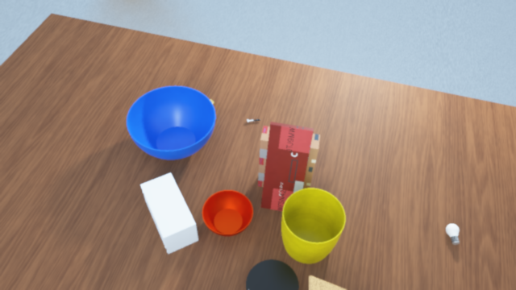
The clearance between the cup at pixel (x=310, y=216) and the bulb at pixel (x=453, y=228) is 20.1 cm.
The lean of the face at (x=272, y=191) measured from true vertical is 15°.
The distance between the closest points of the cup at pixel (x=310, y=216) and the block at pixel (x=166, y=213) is 13.8 cm.
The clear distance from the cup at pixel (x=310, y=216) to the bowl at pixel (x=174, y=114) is 19.7 cm.
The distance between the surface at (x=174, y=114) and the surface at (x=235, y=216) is 26.0 cm.
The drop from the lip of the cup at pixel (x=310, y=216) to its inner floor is 8.5 cm.
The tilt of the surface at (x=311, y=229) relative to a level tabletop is 0°.
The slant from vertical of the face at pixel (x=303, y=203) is 4°.
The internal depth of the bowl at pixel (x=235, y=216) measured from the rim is 3.3 cm.
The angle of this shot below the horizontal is 51°.
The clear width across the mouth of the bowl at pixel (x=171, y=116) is 16.1 cm.
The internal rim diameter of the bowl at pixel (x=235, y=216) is 8.4 cm.
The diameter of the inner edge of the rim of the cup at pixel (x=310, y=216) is 9.5 cm.
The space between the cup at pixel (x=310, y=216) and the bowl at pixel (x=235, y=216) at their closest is 5.2 cm.
